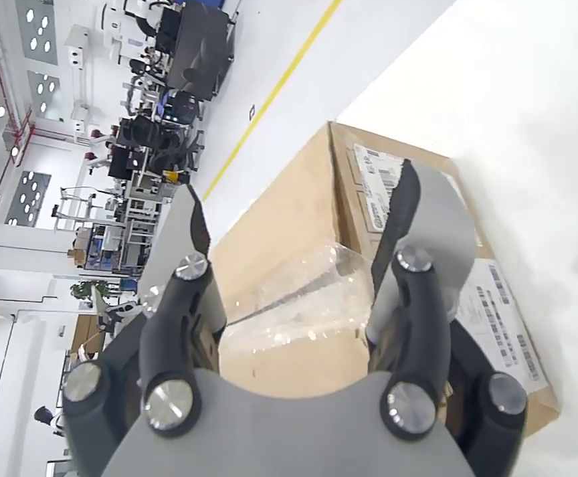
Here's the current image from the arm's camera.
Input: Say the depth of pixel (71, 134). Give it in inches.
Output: 227.6 inches
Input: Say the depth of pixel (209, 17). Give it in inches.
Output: 114.1 inches
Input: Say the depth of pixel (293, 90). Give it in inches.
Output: 73.7 inches
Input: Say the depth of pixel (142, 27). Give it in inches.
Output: 112.4 inches
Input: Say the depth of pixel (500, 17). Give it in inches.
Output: 10.3 inches
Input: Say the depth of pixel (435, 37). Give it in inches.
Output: 13.0 inches
